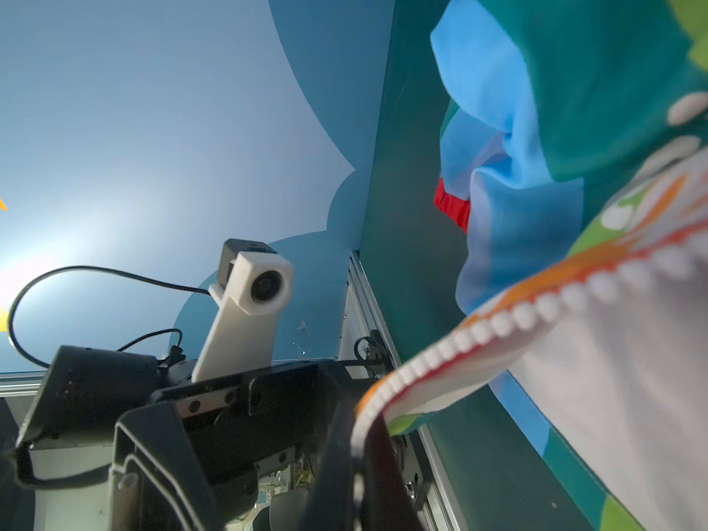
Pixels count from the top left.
Operator: depth of pixel <131, 180>
Give it in mm.
Robot: Roughly 502 mm.
Operator: depth of pixel <371, 340>
Give it in mm.
Robot: Roughly 427 mm.
Operator: depth of pixel <220, 37>
Give it in mm.
Robot: Roughly 428 mm.
